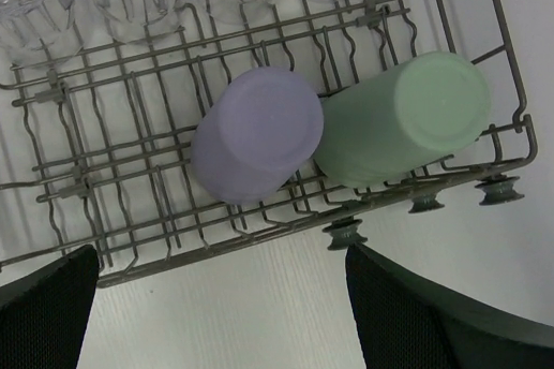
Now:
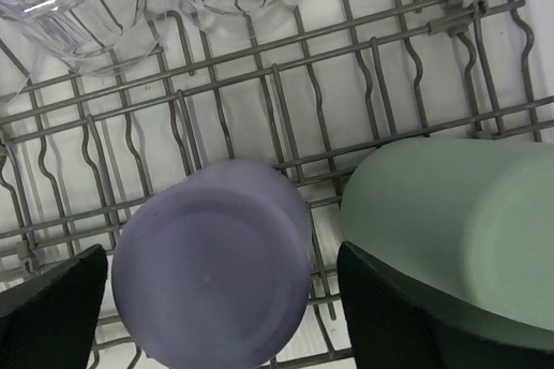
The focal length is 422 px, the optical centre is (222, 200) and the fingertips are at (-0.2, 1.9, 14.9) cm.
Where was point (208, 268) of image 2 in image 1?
[272, 112]
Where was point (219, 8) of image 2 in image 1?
out of view
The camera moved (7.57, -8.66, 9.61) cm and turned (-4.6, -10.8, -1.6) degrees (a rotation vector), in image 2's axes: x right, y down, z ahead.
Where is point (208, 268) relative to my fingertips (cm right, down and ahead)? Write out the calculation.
Match in image 1: (272, 112)
Lens distortion: small
With the camera's turn undone = (272, 112) rotated by (4.6, 10.8, 1.6) degrees = (361, 74)
Parallax in y = 74 - 268 = -194 px
Pixels from centre = 74 - 200 = -126 px
Depth = (focal length * move down - pixels from centre * move ahead) / parallax = (422 * (-8.66) - (-126) * 9.61) / (-194) = (-3654.52 - (-1210.86)) / (-194) = -2443.66 / (-194) = 12.6 cm
Right of the camera = (x - centre x) * depth / focal length = (208 - 222) * 12.6 / 422 = -0.4 cm
Down from the camera = (y - centre y) * depth / focal length = (268 - 200) * 12.6 / 422 = 2.0 cm
From the fingertips = (right, down, depth) - fingertips = (-0.4, 2.0, 12.6) - (-0.2, 1.9, 14.9) = (-0.2, 0.1, -2.3) cm
Between the fingers? maybe
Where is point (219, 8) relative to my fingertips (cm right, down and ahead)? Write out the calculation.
Match in image 1: out of view, so can't triangulate
Estimated depth: about 22.6 cm
Right of the camera = (x - centre x) * depth / focal length = (219 - 222) * 22.6 / 422 = -0.2 cm
Down from the camera = (y - centre y) * depth / focal length = (8 - 200) * 22.6 / 422 = -10.3 cm
From the fingertips = (right, down, depth) - fingertips = (-0.2, -10.3, 22.6) - (-0.2, 1.9, 14.9) = (0.0, -12.2, 7.7) cm
Between the fingers? no
